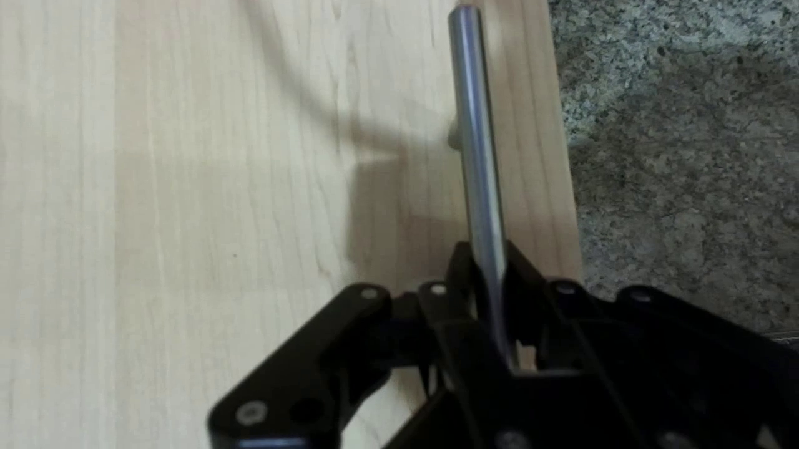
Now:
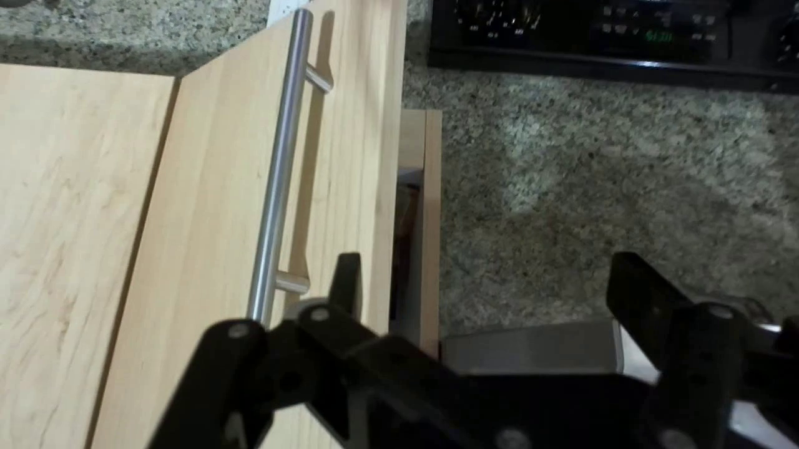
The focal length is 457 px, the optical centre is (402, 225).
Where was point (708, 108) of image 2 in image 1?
out of view
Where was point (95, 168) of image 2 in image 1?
out of view
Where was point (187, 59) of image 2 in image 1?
out of view
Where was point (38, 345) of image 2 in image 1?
out of view
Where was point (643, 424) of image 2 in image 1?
on the gripper
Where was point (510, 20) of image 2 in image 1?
out of view
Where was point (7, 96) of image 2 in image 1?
out of view
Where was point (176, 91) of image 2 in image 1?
out of view
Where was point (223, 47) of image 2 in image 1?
out of view
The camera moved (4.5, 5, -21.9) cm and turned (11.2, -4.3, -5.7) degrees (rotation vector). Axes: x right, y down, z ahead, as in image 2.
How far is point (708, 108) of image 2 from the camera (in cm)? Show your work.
In image 1: out of view, so can't triangulate
Depth ≈ 80.6 cm
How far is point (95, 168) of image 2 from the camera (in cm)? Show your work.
In image 1: out of view, so can't triangulate
Depth ≈ 39.7 cm
